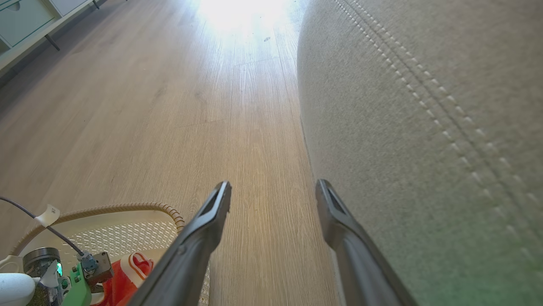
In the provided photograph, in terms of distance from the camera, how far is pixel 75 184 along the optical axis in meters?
0.583

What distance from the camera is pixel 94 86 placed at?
3.099ft

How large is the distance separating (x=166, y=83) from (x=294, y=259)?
79.4 centimetres

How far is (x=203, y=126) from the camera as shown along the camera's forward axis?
63.8 cm

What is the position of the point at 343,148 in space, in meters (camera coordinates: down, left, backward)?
(-0.003, -0.057, -0.164)

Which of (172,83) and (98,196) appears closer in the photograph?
(98,196)

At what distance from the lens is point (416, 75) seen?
0.104 metres

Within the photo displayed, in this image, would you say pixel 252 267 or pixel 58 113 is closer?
pixel 252 267

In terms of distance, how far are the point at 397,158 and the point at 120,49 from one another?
5.040 ft

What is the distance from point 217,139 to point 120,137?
347mm

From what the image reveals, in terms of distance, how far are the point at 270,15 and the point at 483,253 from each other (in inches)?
49.43

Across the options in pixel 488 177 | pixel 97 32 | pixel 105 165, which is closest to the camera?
pixel 488 177

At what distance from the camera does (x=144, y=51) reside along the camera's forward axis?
3.558 feet

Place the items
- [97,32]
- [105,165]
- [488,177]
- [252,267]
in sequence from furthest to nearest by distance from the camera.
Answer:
1. [97,32]
2. [105,165]
3. [252,267]
4. [488,177]

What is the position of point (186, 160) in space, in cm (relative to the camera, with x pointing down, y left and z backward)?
(2.2, 22.5, -56.2)

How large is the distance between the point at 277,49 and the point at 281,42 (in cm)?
6.3

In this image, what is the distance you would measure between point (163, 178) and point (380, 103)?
543 mm

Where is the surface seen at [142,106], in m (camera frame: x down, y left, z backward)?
(-0.168, 0.467, -0.763)

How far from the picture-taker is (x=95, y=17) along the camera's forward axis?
176.5 centimetres

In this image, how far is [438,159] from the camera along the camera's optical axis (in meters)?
0.086

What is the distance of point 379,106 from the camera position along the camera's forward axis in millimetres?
123

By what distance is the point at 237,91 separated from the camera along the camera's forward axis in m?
0.718

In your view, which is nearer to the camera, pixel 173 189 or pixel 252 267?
pixel 252 267
